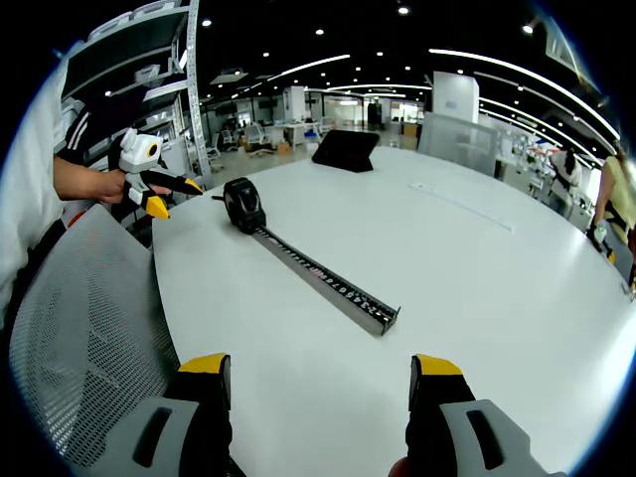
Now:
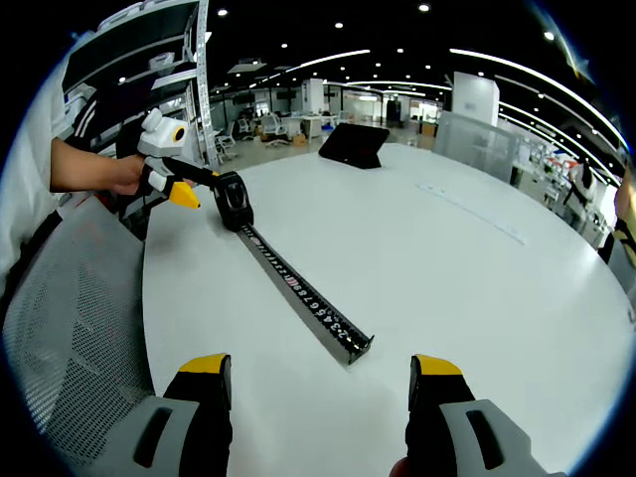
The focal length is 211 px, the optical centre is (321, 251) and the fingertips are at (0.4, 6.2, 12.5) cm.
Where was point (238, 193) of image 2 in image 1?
[251, 197]
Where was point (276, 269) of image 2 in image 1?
[300, 264]
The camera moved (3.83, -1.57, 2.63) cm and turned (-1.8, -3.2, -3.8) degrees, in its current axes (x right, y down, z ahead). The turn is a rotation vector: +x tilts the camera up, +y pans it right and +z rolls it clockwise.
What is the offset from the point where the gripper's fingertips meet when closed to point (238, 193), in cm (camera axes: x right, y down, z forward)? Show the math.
Same point in image 1: (251, 197)
Lens distortion: too large to triangulate
Depth ≈ 29.7 cm
Right of the camera ≈ -12.9 cm
Down from the camera ≈ -9.0 cm
From the fingertips = (right, down, depth) - fingertips = (-12.9, -9.0, 29.7) - (0.4, 6.2, 12.5) = (-13.3, -15.2, 17.2) cm
Between the fingers? no
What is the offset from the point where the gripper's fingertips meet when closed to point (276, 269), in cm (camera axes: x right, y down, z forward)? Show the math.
Same point in image 1: (300, 264)
Lens distortion: small
With the camera's turn undone = (300, 264) rotated by (1.8, 3.2, 3.8) degrees = (311, 256)
Disparity in x = 311 - 276 = 35 px
Pixels from centre = 311 - 321 = -10 px
Depth = (focal length × move right - pixels from centre × move ahead) / disparity = (211 × 3.83 - (-10) × 2.63) / 35 = (808.13 - (-26.3)) / 35 = 834.43 / 35 = 23.8 cm
Right of the camera = (x - centre x) × depth / focal length = (276 - 321) × 23.8 / 211 = -5.1 cm
Down from the camera = (y - centre y) × depth / focal length = (269 - 251) × 23.8 / 211 = 2.0 cm
From the fingertips = (right, down, depth) - fingertips = (-5.1, 2.0, 23.8) - (0.4, 6.2, 12.5) = (-5.5, -4.2, 11.3) cm
Between the fingers? no
